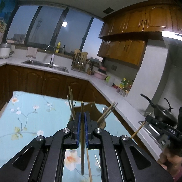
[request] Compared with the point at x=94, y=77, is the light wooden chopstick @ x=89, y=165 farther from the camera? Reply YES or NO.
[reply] NO
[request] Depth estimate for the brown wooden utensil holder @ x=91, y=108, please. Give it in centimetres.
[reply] ~36.3 cm
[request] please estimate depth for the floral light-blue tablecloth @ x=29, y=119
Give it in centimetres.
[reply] ~33.3 cm
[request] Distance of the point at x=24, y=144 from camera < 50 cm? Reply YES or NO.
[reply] YES
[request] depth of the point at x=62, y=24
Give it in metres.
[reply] ~1.422 m
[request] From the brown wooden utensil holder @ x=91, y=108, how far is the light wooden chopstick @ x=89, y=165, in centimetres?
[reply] ~24.6 cm
